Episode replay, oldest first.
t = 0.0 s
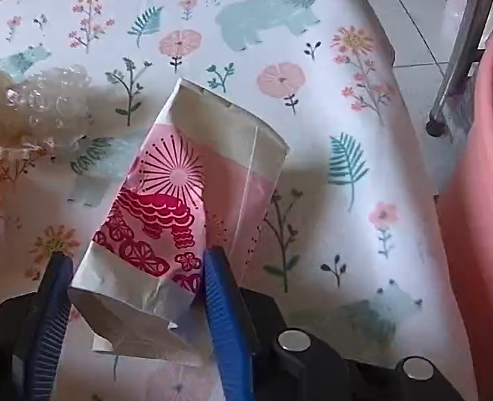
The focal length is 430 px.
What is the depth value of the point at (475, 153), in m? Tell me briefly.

0.177 m or so.

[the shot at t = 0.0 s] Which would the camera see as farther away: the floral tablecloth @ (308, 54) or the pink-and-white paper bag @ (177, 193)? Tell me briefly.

It's the floral tablecloth.

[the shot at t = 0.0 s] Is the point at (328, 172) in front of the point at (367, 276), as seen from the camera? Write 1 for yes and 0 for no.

0

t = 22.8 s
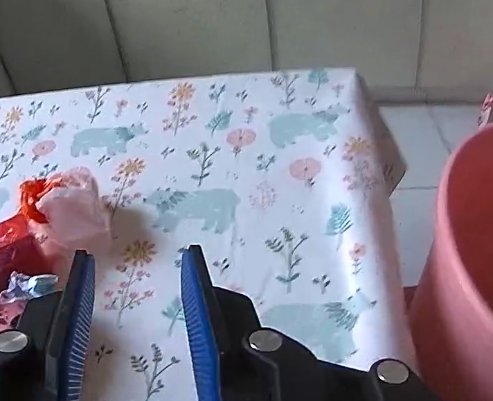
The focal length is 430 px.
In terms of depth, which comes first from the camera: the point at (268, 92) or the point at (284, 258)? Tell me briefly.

The point at (284, 258) is closest.

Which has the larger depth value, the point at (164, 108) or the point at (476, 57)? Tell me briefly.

The point at (476, 57) is further away.

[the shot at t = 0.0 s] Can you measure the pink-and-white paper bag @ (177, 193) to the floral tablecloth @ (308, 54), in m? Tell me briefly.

I'd say 0.111 m.

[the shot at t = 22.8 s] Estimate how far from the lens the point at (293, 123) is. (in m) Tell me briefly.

Depth: 0.333 m.

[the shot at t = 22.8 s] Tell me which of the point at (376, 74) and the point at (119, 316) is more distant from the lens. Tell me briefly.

The point at (376, 74), it's more distant.

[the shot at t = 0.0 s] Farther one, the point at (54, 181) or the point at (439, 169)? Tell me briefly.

The point at (439, 169) is further.

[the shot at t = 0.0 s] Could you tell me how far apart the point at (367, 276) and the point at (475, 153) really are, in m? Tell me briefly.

About 0.082 m.

